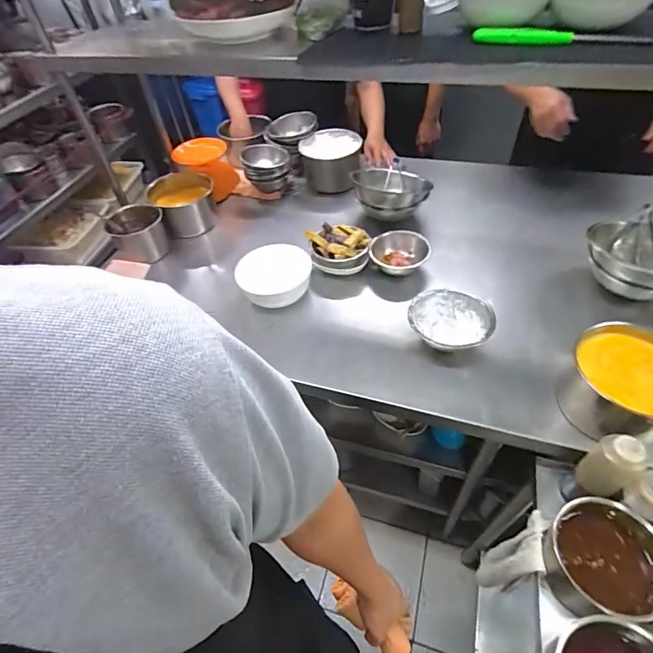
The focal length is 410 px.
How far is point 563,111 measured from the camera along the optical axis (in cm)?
108.4

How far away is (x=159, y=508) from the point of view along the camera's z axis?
0.482 feet

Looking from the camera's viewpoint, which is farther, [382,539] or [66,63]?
[382,539]

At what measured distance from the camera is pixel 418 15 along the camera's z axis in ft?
2.468

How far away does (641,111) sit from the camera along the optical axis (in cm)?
117.0

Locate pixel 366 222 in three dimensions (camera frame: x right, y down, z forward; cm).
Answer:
(12.3, -31.5, 122.8)

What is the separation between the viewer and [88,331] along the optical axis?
13.5cm

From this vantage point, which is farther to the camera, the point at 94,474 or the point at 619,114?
the point at 619,114

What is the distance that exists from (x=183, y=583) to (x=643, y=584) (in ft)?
2.361

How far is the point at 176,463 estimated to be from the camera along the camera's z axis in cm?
14.6

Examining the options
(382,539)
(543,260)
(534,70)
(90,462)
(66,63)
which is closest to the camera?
(90,462)

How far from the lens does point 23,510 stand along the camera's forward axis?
0.125m

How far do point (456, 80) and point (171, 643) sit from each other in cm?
78.1

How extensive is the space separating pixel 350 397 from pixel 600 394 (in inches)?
17.45

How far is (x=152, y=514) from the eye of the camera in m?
0.145

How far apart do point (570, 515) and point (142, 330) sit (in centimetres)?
74.3

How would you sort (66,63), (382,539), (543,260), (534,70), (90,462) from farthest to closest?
(382,539), (543,260), (66,63), (534,70), (90,462)

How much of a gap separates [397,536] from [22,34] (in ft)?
7.582

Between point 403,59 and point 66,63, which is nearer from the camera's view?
point 403,59

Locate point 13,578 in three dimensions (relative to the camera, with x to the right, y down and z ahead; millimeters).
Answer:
(-96, 78, 125)

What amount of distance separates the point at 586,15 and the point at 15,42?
1910 millimetres

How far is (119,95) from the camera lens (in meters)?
1.831

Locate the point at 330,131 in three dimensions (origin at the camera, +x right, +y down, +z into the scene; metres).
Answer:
(0.014, -0.653, 1.361)
